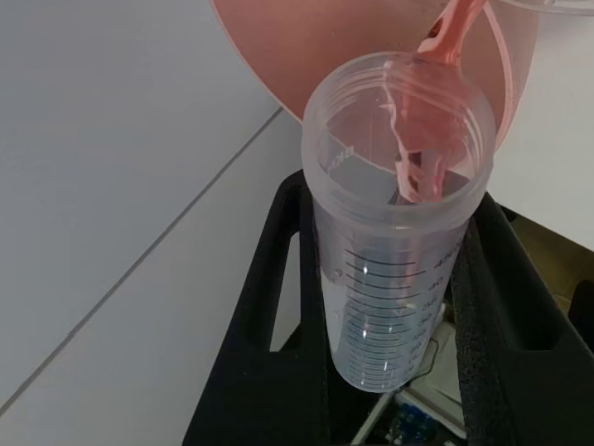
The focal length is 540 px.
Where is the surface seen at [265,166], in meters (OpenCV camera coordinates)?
(-0.027, -0.050, 0.476)

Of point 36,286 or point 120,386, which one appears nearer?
point 36,286

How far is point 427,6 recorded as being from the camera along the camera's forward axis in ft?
0.831

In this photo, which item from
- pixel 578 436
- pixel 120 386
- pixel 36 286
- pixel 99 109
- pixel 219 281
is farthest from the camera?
pixel 219 281

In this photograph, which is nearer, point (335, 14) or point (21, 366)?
point (335, 14)

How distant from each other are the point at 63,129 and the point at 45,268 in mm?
90

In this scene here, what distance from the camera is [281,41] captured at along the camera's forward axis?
0.888ft

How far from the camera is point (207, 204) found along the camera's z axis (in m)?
0.435

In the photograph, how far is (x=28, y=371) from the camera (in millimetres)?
362

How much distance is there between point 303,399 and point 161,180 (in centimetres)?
32.4

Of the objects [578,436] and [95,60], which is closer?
[578,436]

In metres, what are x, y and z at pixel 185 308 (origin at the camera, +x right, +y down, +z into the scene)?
(-0.096, 0.075, 0.478)

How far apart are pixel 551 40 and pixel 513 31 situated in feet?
0.310

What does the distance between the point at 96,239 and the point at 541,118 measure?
0.280 meters

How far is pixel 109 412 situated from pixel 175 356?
0.233 feet

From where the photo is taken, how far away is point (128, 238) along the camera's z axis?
38.0 centimetres

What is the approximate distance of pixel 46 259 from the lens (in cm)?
33.2

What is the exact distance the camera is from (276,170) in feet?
1.630

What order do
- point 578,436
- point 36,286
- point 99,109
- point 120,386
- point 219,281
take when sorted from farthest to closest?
point 219,281 > point 120,386 > point 36,286 > point 99,109 > point 578,436

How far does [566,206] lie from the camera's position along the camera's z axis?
1.040 ft

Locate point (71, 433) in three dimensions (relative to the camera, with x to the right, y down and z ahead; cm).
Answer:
(-17.2, 16.2, 42.8)

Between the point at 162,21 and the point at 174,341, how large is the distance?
28.7 centimetres

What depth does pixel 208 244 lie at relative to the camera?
461 mm
